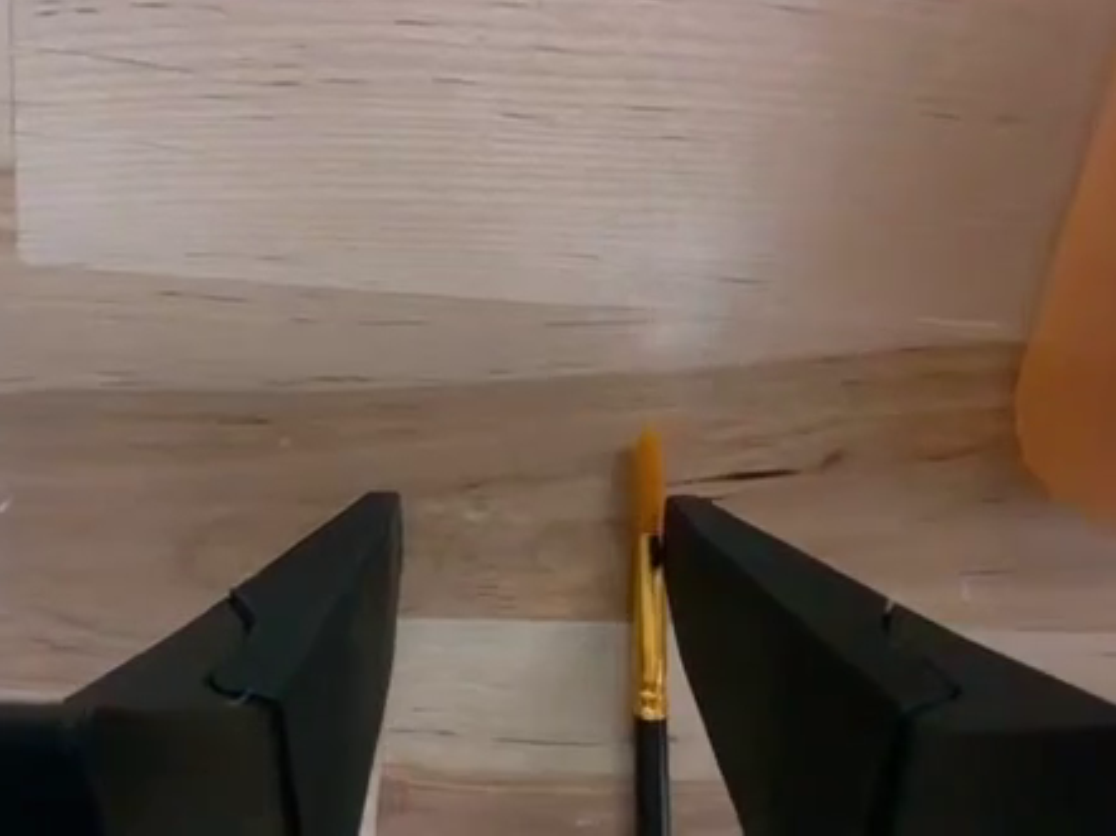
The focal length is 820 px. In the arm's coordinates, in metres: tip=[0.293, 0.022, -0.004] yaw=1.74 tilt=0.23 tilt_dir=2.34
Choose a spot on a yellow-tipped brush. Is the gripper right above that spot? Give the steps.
Yellow-tipped brush: at (645, 587)
Spot straight below the gripper: (526, 526)
Gap right in the image ≈ 0.018 m
Gap up in the image ≈ -0.010 m
Image right, in the arm's axes = (cos(yaw), sin(yaw)) = (cos(1.74), sin(1.74)) = (-0.168, 0.986)
Image up, in the arm's axes = (-sin(yaw), cos(yaw)) = (-0.986, -0.168)
Move = gap right * image right + gap up * image up = 0.018 * (-0.168, 0.986) + (-0.010) * (-0.986, -0.168) = (0.007, 0.019) m
Target = tip + move = (0.293, 0.022) + (0.007, 0.019) = (0.300, 0.041) m
Distance to move = sqrt(0.007^2 + 0.019^2) = 0.02025 m
Lined up (within 0.02 m)? 0.02025 >= 0.02, so no
